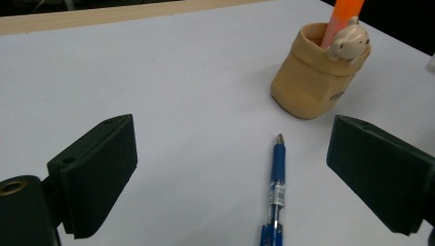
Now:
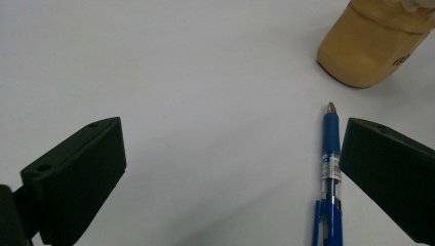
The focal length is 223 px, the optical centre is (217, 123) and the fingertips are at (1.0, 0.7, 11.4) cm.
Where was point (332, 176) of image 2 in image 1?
[276, 202]
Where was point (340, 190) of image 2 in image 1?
[282, 214]
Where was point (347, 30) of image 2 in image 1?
[290, 71]
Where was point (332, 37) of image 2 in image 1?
[280, 76]
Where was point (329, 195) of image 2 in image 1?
[273, 220]
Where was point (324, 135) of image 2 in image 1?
[273, 164]
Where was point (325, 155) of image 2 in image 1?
[272, 182]
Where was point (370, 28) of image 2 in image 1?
[307, 71]
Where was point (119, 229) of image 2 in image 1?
out of view
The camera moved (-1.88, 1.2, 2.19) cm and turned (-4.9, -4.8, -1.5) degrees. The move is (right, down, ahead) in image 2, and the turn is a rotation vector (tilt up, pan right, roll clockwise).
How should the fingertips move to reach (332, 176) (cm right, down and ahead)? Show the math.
In image 1: (276, 202)
Lens distortion: small
Corrected for the turn = (276, 202) rotated by (4.9, 4.8, 1.5) degrees = (293, 185)
Shift in x = 293 - 332 = -39 px
Pixels from centre = 293 - 217 = 76 px
Depth = (focal length * move right - pixels from centre * move ahead) / shift = (223 * (-1.88) - 76 * 2.19) / (-39) = (-419.24 - 166.44) / (-39) = -585.68 / (-39) = 15.0 cm
Right of the camera = (x - centre x) * depth / focal length = (332 - 217) * 15.0 / 223 = 7.7 cm
Down from the camera = (y - centre y) * depth / focal length = (176 - 123) * 15.0 / 223 = 3.6 cm
Offset = (right, down, depth) - fingertips = (7.7, 3.6, 15.0) - (1.0, 0.7, 11.4) = (6.7, 2.9, 3.6) cm
Is that point where the fingertips would close? no
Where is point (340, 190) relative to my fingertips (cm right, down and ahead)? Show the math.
In image 1: (282, 214)
Lens distortion: small
Corrected for the turn = (282, 214) rotated by (4.9, 4.8, 1.5) degrees = (298, 196)
Shift in x = 298 - 340 = -42 px
Pixels from centre = 298 - 217 = 81 px
Depth = (focal length * move right - pixels from centre * move ahead) / shift = (223 * (-1.88) - 81 * 2.19) / (-42) = (-419.24 - 177.39) / (-42) = -596.63 / (-42) = 14.2 cm
Right of the camera = (x - centre x) * depth / focal length = (340 - 217) * 14.2 / 223 = 7.8 cm
Down from the camera = (y - centre y) * depth / focal length = (190 - 123) * 14.2 / 223 = 4.3 cm
Offset = (right, down, depth) - fingertips = (7.8, 4.3, 14.2) - (1.0, 0.7, 11.4) = (6.8, 3.6, 2.8) cm
Is that point where the fingertips would close? no
